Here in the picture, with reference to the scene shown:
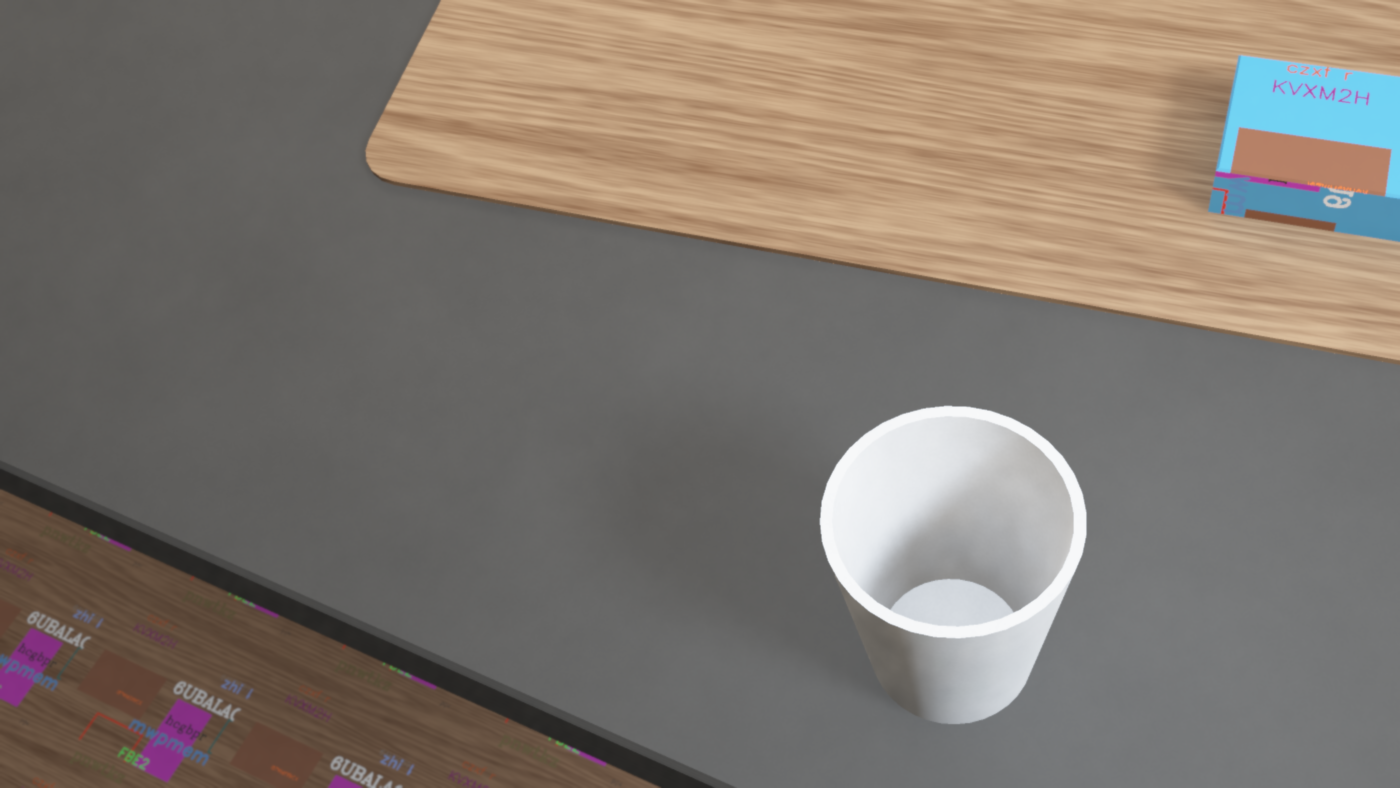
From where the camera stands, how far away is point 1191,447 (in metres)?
0.555

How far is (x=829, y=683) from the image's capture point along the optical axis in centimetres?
52.6

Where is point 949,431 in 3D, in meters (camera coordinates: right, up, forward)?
(0.067, -0.010, 0.483)

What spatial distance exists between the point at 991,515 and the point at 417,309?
0.726 ft

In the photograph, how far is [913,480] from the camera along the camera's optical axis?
498 millimetres

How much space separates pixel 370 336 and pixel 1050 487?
253 millimetres

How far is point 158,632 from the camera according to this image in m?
1.575

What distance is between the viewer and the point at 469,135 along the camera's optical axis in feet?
2.154

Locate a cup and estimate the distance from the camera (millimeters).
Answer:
[953,555], 526 millimeters

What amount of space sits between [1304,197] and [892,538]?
18.7 cm

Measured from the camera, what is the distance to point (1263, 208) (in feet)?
1.934

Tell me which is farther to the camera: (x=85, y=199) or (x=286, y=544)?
(x=85, y=199)

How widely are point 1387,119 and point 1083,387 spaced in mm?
134

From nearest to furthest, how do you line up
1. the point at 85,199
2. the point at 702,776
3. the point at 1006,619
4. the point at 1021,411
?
1. the point at 1006,619
2. the point at 702,776
3. the point at 1021,411
4. the point at 85,199

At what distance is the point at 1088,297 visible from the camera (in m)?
0.587

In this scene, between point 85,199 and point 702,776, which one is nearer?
point 702,776

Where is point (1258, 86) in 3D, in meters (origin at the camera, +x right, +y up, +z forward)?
(0.186, 0.102, 0.597)

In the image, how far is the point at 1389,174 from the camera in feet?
1.875
